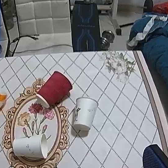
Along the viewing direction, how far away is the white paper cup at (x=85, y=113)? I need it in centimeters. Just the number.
58.2
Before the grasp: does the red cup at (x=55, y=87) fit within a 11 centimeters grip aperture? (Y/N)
Y
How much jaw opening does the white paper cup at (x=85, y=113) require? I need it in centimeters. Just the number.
6.3
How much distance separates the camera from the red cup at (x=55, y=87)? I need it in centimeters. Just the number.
63.4
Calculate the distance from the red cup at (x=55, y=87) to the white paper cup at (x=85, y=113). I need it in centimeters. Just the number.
13.6
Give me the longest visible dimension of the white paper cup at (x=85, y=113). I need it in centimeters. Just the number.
10.2
